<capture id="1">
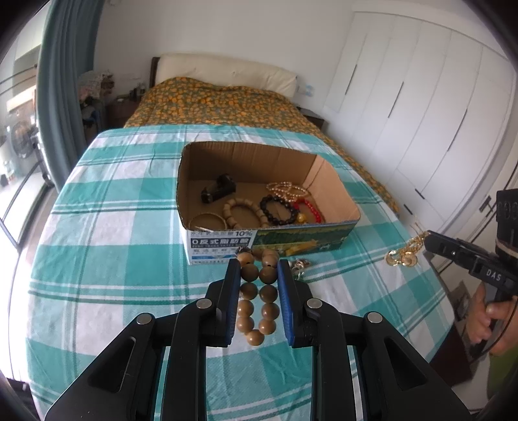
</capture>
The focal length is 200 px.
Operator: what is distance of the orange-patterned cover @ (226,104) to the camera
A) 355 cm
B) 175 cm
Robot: B) 175 cm
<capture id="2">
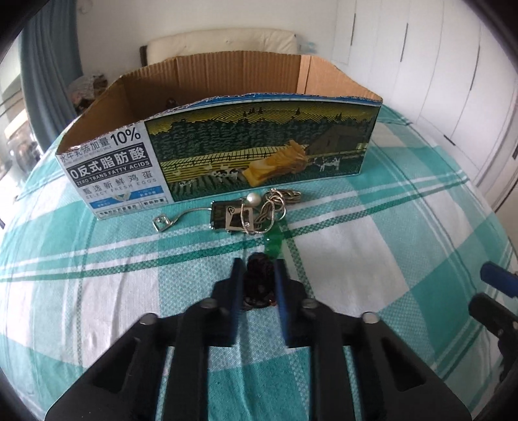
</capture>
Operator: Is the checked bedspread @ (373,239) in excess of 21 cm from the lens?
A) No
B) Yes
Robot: A) No
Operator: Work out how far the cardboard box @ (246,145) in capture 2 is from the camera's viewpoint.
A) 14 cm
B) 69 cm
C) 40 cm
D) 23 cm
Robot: A) 14 cm
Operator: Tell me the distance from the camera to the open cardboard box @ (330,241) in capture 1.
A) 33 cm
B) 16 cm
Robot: A) 33 cm
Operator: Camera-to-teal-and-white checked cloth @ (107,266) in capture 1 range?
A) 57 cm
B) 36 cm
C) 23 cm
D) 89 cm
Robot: C) 23 cm
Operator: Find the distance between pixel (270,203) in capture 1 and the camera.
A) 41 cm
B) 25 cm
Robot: A) 41 cm
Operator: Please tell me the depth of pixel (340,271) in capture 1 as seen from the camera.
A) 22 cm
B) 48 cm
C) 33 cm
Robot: C) 33 cm
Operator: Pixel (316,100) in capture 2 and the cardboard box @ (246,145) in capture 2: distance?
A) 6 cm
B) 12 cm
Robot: A) 6 cm
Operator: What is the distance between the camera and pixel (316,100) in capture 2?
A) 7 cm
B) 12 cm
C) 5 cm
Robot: B) 12 cm
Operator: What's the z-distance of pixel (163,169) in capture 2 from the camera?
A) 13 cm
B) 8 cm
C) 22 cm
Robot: A) 13 cm
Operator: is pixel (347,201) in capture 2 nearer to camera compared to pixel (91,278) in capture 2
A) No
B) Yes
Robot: A) No
